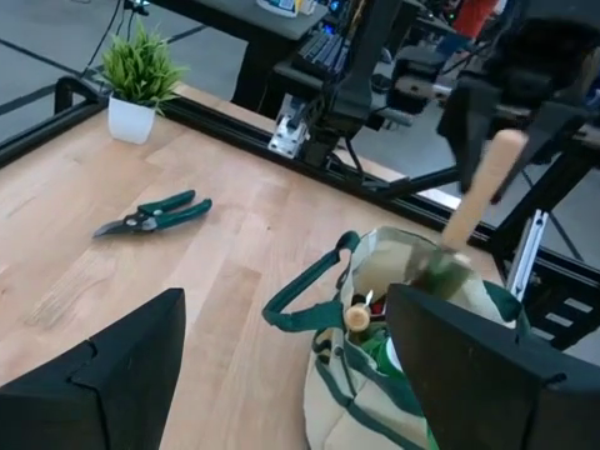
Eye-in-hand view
1. How far from the tips of my gripper is the wooden handle at <509, 141>?
roughly 8.7 in
